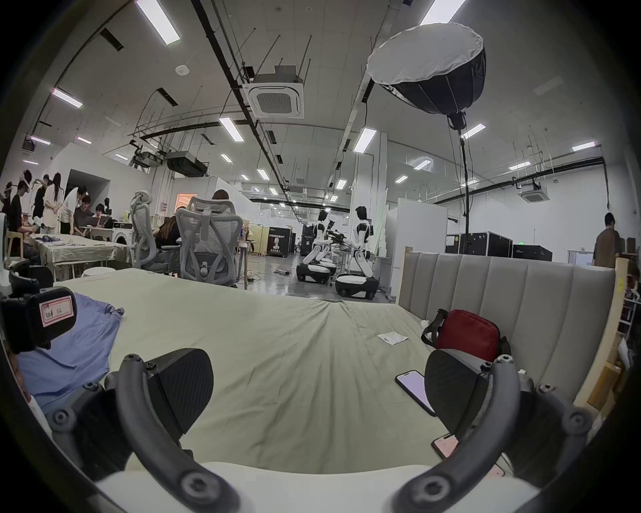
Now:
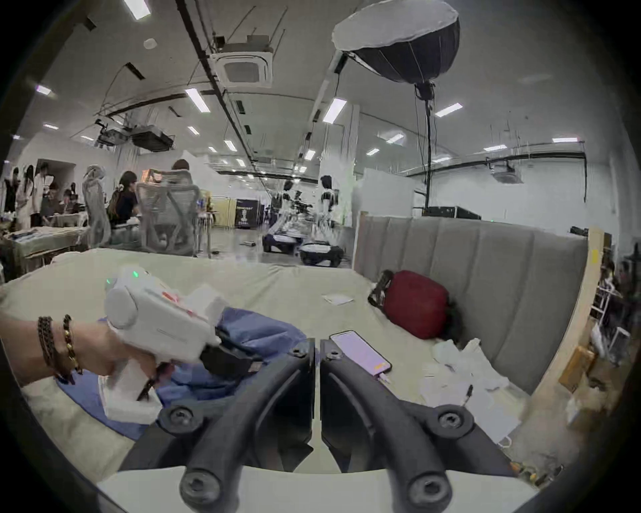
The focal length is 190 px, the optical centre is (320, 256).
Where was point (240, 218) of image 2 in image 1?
[272, 246]
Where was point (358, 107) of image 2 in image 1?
[386, 135]
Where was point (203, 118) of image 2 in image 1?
[236, 147]
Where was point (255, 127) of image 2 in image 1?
[287, 157]
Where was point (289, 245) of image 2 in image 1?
[324, 275]
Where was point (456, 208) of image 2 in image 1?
[488, 234]
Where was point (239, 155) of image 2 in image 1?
[271, 184]
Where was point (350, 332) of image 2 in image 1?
[413, 372]
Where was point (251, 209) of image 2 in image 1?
[283, 237]
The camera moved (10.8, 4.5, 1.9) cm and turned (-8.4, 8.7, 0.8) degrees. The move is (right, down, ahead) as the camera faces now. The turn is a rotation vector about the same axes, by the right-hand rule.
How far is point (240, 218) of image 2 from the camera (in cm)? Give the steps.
Same point in image 1: (272, 246)
Lens distortion: small
Corrected for the turn = (272, 246) rotated by (8.4, -8.7, -0.8) degrees = (238, 217)
Shift in x = 238 − 240 = -2 px, too small to triangulate
Depth by eye ≈ 668.1 cm
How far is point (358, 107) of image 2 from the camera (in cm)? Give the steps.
Same point in image 1: (386, 135)
Lens distortion: too large to triangulate
Depth by eye ≈ 499.1 cm
